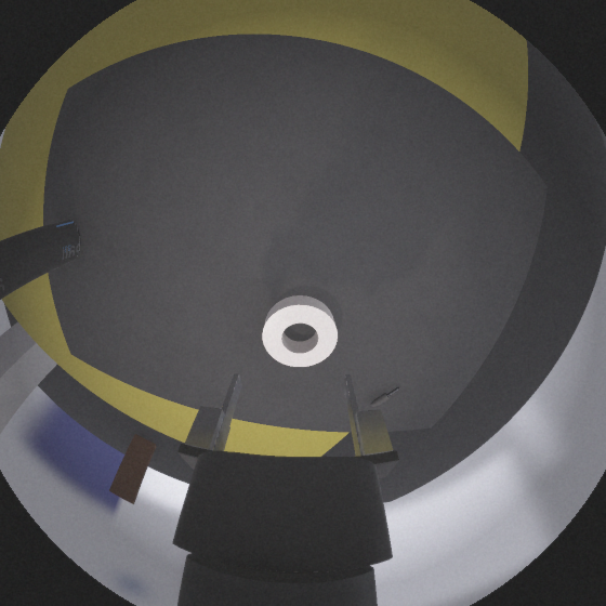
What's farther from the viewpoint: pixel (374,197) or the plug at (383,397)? plug at (383,397)
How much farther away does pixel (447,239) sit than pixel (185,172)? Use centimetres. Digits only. 2.9
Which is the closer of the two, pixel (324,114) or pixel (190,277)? pixel (324,114)
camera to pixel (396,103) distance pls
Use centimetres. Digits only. 11.4
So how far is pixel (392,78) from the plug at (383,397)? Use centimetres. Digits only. 34.6
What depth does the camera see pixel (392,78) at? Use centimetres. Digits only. 10.1
